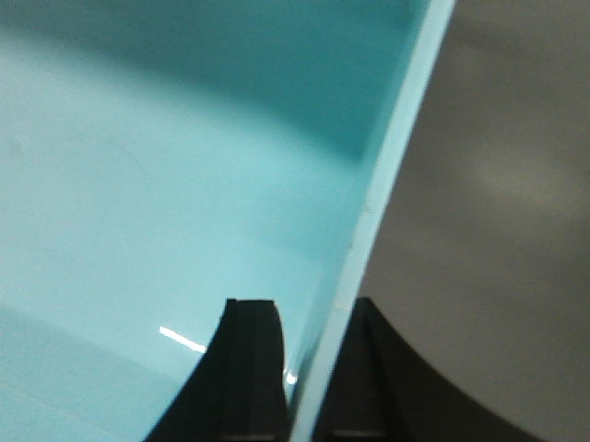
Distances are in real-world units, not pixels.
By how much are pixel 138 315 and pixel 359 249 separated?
0.407ft

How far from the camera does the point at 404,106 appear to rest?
0.115 meters

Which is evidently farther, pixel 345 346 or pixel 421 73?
pixel 421 73

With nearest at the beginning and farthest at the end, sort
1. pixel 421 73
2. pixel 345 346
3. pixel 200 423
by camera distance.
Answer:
pixel 200 423 → pixel 345 346 → pixel 421 73

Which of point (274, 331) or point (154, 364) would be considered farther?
point (154, 364)

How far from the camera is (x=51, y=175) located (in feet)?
0.647

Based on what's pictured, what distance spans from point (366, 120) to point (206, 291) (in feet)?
0.341

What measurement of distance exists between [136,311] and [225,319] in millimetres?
112

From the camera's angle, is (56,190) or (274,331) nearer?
(274,331)

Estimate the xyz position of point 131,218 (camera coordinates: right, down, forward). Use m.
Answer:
(-0.071, 0.005, 0.197)

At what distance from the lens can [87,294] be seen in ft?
0.647

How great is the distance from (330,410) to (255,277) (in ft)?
0.415

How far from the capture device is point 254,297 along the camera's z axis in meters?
0.202

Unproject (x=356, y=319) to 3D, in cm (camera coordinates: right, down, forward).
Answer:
(1.3, 2.5, 9.9)

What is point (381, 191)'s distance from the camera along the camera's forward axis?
0.114 meters

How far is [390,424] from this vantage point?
0.232ft

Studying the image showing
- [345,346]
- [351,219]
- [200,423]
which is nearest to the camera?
[200,423]

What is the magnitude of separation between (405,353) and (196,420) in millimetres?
39

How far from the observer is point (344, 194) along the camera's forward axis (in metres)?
0.205

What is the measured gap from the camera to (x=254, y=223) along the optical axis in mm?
198

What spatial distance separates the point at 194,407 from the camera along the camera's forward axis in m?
0.073

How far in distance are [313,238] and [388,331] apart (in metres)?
0.113

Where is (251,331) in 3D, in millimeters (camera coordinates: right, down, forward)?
(-9, 26, 94)
